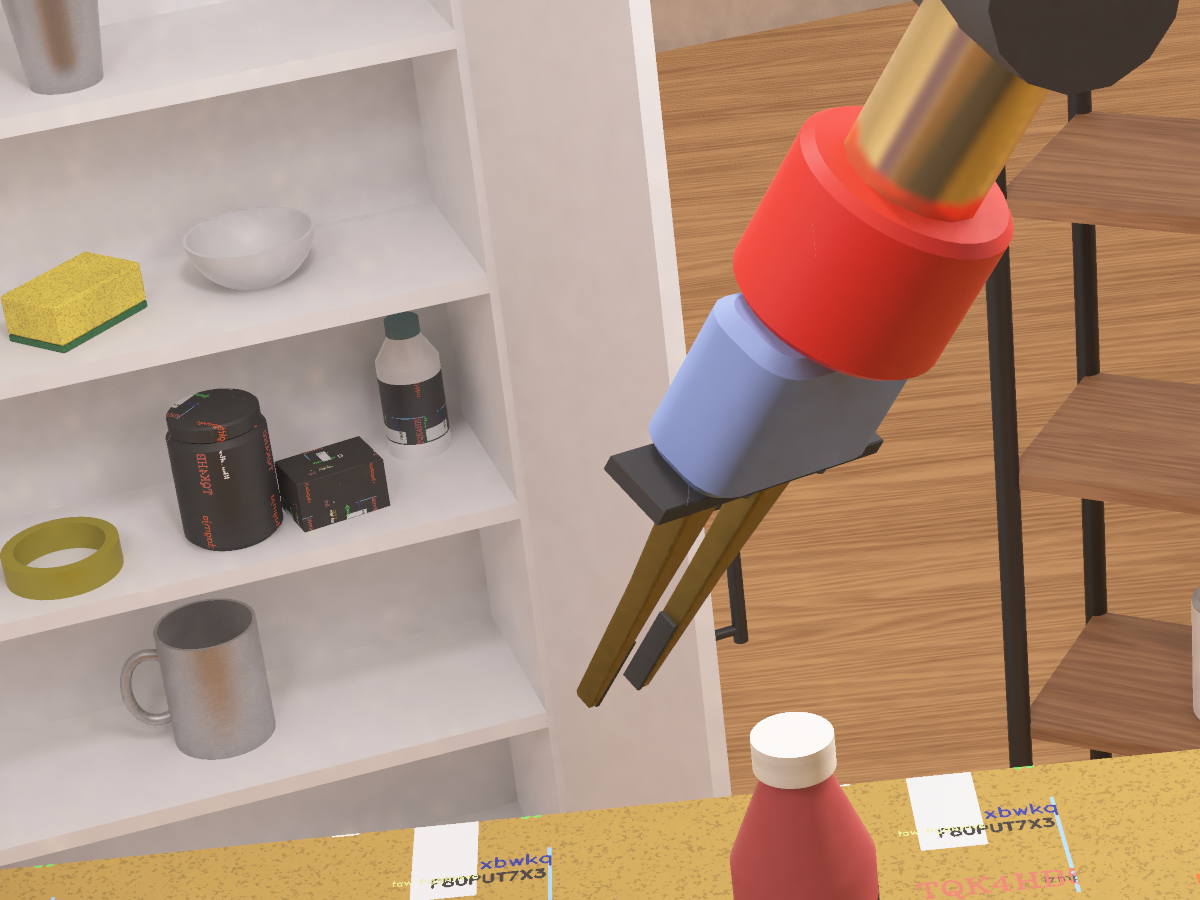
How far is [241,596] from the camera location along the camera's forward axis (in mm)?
2515

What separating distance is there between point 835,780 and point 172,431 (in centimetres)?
135.5

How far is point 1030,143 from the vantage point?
4112 millimetres

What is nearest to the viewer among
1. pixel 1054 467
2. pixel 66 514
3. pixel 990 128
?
pixel 990 128

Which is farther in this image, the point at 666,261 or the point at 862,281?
the point at 666,261

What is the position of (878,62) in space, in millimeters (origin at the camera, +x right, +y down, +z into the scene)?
(443, -617, 4496)

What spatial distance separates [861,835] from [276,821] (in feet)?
5.46

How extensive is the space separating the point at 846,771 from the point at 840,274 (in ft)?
6.53

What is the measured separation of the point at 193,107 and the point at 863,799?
123.1cm

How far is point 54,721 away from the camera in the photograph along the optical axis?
8.237ft

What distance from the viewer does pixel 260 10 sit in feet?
7.42

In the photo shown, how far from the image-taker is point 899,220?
74.3cm

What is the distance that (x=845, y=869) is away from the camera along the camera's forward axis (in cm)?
100.5

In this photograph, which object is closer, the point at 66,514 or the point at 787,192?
the point at 787,192

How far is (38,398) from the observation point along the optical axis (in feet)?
7.82

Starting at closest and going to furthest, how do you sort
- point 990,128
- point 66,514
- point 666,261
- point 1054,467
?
point 990,128 → point 666,261 → point 1054,467 → point 66,514

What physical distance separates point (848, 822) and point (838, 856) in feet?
0.04

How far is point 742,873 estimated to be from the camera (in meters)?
1.01

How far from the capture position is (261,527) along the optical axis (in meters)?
2.32

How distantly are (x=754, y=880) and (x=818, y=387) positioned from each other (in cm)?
28.7

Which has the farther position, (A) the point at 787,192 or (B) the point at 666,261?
(B) the point at 666,261

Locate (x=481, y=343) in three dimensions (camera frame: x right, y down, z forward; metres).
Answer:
(-0.098, -0.088, 2.343)

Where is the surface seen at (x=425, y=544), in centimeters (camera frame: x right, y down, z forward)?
(-15.7, 8.5, 254.8)
